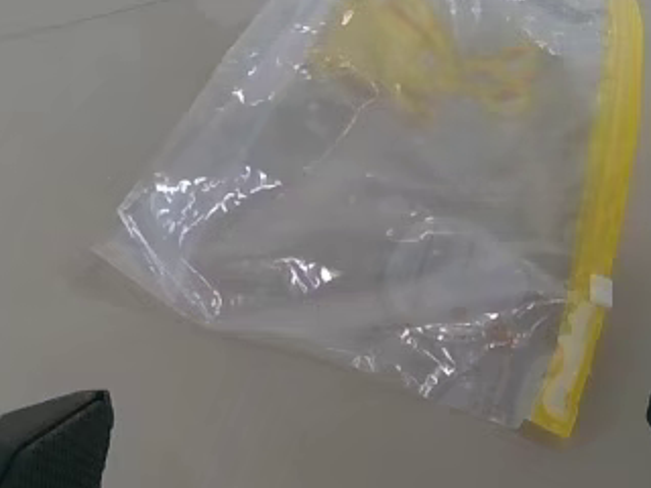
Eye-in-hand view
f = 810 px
<question>If I'm looking through this camera, how far away is the spot at column 182, row 328?
1: 9.5cm
2: 44.1cm
3: 20.5cm
4: 94.7cm</question>
<answer>3</answer>
<question>Compared with the spot at column 51, row 466, is the spot at column 609, row 135 closer to the camera?
1: Yes
2: No</question>
<answer>2</answer>
<question>For this image, determine the depth of the spot at column 538, row 391.
1: 19.9cm
2: 33.2cm
3: 55.3cm
4: 92.2cm</question>
<answer>1</answer>
<question>Give me the range from the camera to the spot at column 304, row 362.
1: 20.0cm
2: 9.7cm</question>
<answer>1</answer>
